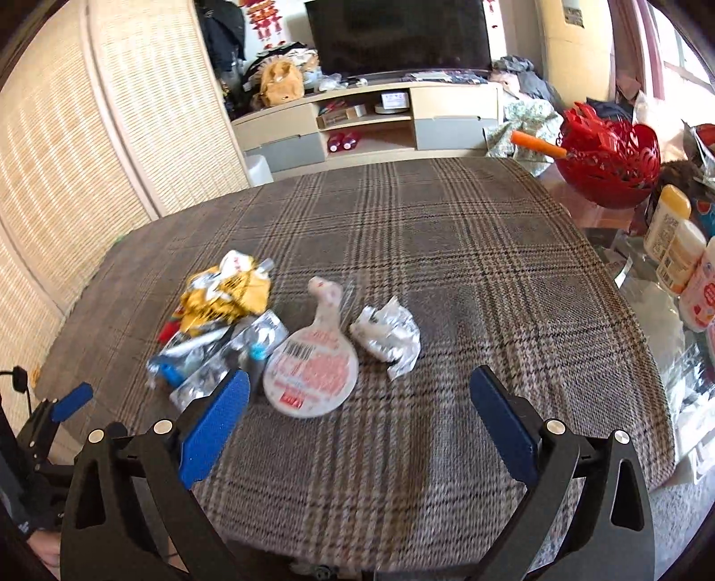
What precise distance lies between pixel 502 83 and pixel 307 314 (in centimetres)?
167.8

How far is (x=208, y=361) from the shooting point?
18.5 centimetres

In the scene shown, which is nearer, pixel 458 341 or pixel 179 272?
pixel 458 341

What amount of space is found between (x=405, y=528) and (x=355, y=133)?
5.515ft

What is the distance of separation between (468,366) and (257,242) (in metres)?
0.293

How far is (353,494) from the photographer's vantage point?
0.445ft

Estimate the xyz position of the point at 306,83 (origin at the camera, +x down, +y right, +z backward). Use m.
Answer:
(-1.204, -0.289, -1.219)

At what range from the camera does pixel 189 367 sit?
0.186 metres

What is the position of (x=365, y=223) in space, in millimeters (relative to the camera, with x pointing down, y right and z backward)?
(-85, 10, -325)

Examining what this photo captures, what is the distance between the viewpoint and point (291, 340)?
0.204 meters

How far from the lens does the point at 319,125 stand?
50.16 inches

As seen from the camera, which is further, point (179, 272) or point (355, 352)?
point (179, 272)

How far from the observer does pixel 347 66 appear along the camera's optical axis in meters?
1.250

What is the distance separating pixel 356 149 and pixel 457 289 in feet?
4.675

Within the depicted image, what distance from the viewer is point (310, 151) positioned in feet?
4.474

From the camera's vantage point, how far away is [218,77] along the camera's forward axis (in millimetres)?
1215

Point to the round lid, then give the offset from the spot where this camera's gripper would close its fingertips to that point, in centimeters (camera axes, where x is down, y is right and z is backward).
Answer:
(311, 373), offset (1.8, -3.2, -5.4)

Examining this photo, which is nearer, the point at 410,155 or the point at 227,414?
the point at 227,414
